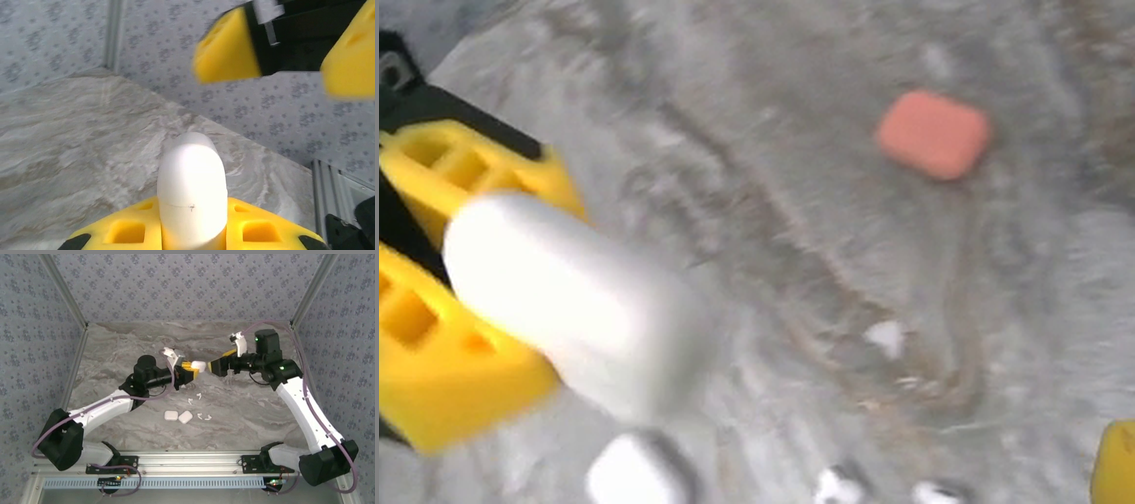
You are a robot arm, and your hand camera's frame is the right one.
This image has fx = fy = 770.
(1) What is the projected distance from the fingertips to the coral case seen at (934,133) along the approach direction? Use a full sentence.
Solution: Looking down the gripper's axis, the fingertips are behind the coral case seen at (934,133) by 32.5 cm.
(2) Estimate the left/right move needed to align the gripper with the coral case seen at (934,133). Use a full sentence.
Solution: The arm's lateral step to align the jaws with the coral case seen at (934,133) is 12.2 cm to the right.
